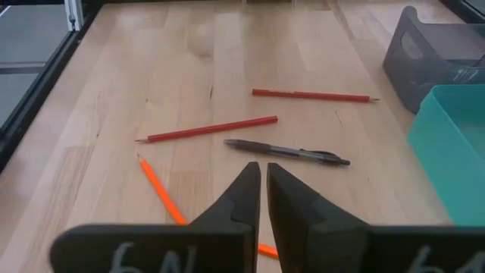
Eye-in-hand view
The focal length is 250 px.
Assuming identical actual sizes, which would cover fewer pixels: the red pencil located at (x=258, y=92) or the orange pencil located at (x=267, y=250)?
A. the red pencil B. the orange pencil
A.
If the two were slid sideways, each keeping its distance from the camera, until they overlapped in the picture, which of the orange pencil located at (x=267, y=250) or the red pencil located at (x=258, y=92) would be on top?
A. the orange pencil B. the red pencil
A.
